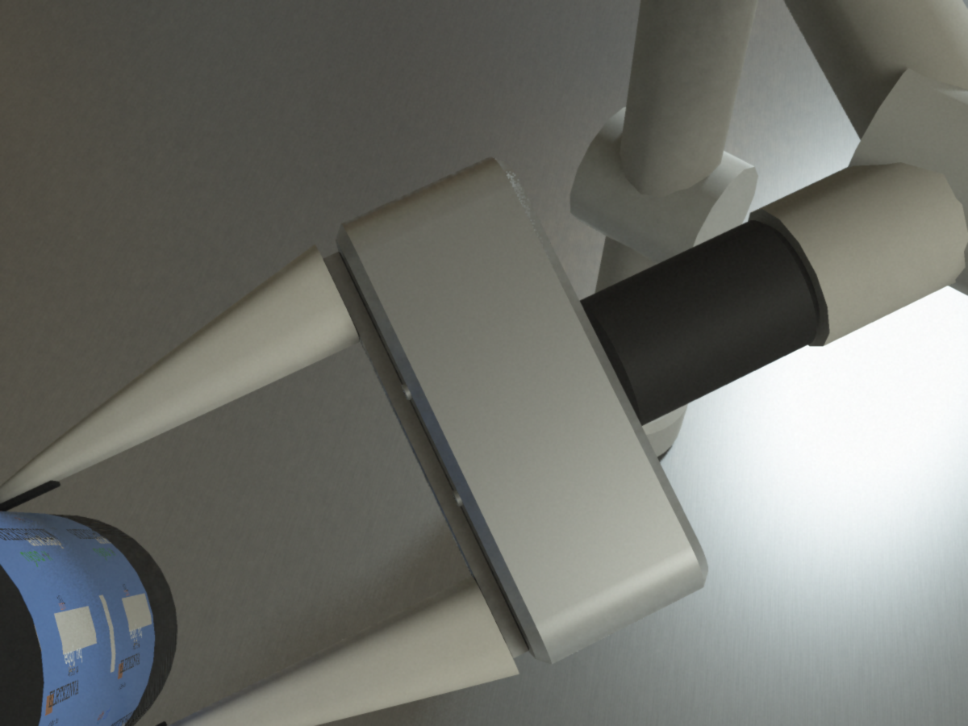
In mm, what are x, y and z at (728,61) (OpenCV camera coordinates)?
(101, -125, 512)

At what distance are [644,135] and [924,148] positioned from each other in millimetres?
190

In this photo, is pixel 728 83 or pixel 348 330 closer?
pixel 348 330

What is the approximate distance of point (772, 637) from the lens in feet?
2.10

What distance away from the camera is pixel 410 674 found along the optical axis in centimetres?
35.1

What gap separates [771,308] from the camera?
0.36 m

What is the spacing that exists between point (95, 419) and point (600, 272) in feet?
1.09

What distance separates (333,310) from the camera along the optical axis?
36.2 cm

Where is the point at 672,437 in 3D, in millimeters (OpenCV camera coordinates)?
(108, 43, 704)

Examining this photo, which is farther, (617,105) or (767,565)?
(617,105)

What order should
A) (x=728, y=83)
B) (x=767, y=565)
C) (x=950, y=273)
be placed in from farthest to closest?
1. (x=767, y=565)
2. (x=728, y=83)
3. (x=950, y=273)

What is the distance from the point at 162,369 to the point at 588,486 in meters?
0.13

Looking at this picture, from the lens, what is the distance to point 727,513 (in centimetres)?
68.9

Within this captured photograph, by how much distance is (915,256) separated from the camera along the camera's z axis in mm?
369

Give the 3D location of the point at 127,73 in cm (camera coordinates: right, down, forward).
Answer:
(-26.4, -21.4, 91.2)

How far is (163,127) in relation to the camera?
2.869 ft

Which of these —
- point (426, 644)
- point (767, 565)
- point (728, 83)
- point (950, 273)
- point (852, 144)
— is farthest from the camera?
point (852, 144)

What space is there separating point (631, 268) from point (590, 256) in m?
0.21

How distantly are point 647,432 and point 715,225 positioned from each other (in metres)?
0.15

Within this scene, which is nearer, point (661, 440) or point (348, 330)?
point (348, 330)

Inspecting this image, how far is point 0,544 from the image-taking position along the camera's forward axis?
0.27 metres

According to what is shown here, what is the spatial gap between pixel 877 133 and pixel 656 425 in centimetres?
32.4

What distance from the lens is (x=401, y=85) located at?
925mm
